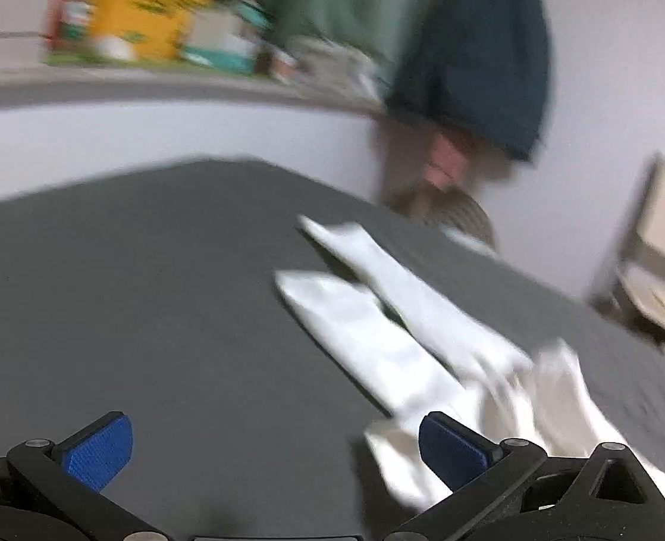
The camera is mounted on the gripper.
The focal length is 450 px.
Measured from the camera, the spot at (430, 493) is 8.3 in away.
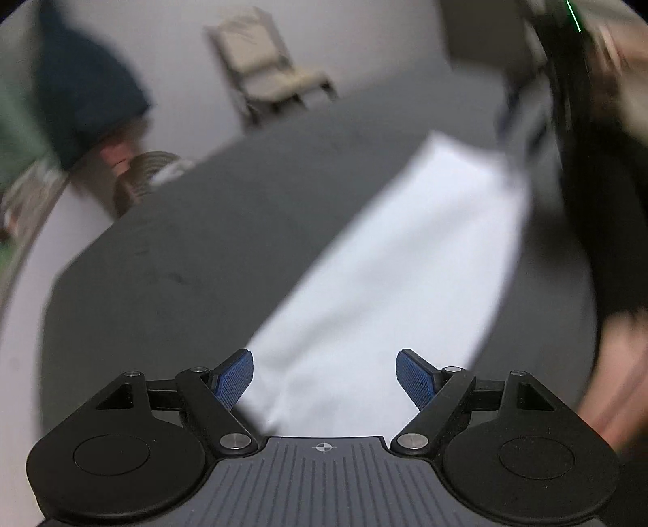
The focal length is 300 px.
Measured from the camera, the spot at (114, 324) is 17.6 in away.
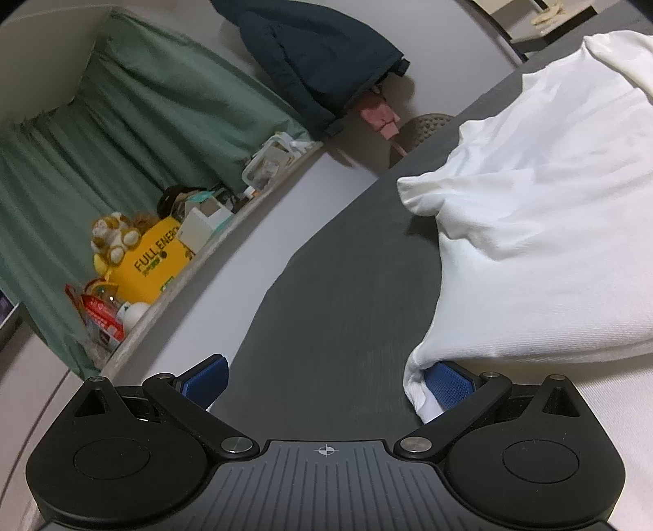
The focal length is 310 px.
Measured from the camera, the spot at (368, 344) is 7.9 in away.
